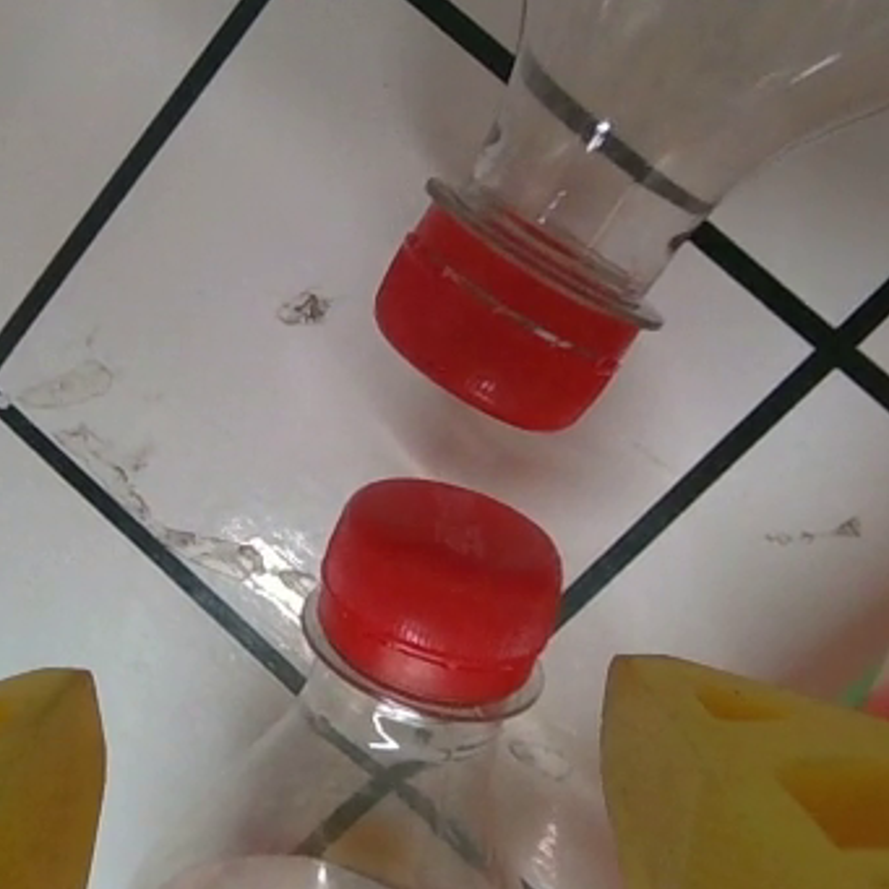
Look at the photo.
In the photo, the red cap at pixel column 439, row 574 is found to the right of the gripper.
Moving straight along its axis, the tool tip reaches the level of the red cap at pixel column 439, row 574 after 30mm.
